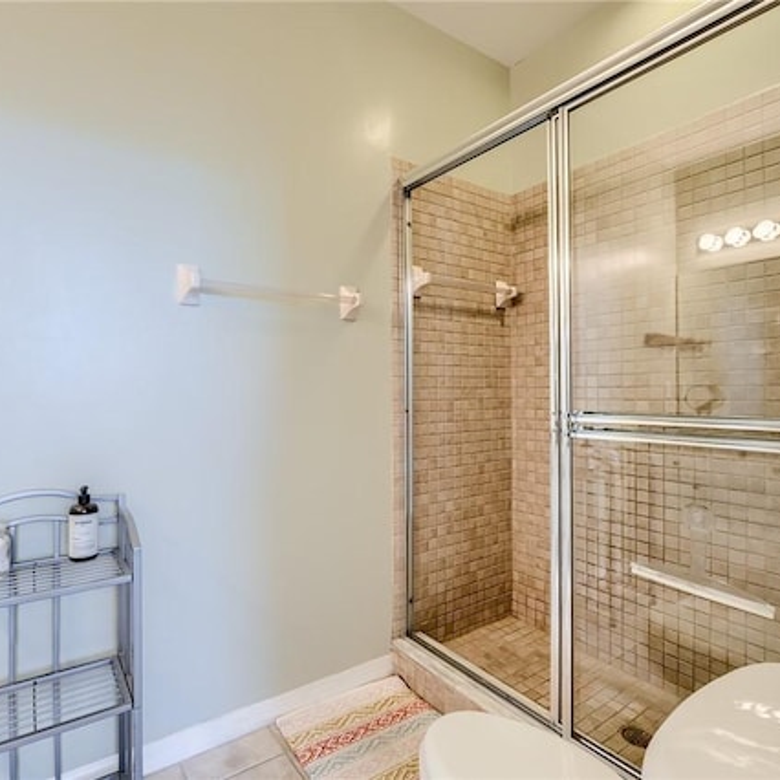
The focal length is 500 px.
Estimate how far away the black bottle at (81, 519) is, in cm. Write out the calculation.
Edge pixels: (83, 485), (82, 561)
True span ≈ 18.5 cm
Apparent span = √((83 - 82)² + (561 - 485)²) = 76 px
Depth = focal length · true span / apparent span = 500 · 18.5 / 76 = 121.7 cm
